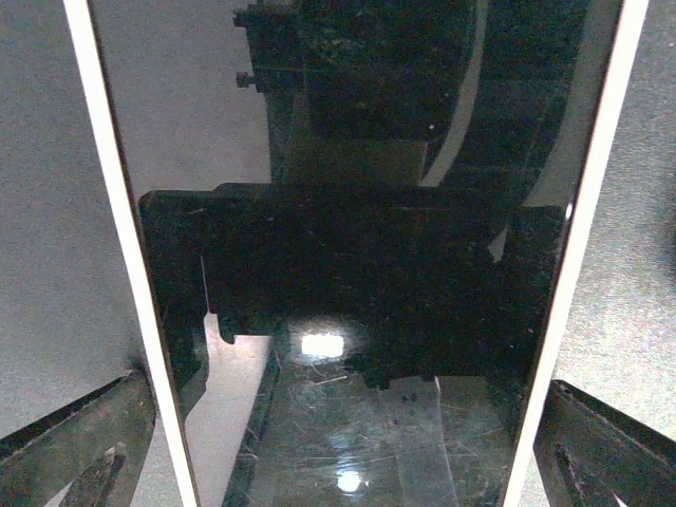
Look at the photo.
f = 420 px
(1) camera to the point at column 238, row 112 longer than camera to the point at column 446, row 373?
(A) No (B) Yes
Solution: (A) No
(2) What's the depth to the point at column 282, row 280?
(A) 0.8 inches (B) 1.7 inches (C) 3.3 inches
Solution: (C) 3.3 inches
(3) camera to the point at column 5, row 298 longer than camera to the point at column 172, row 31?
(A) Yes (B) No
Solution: (A) Yes
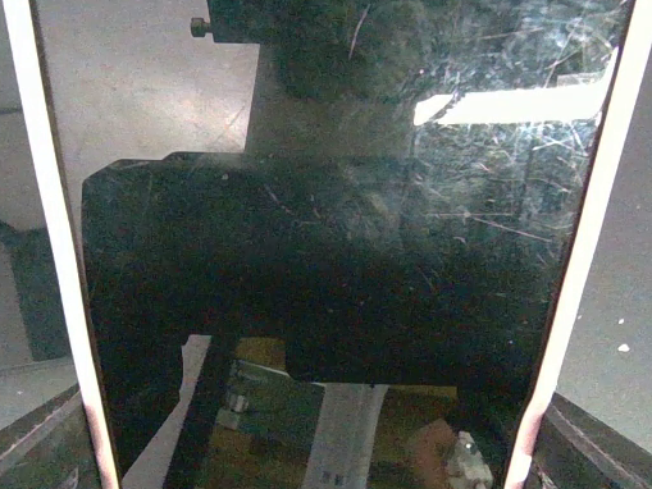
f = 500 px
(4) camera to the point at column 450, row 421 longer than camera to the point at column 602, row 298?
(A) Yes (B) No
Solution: (B) No
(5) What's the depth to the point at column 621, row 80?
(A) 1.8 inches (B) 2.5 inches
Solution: (B) 2.5 inches
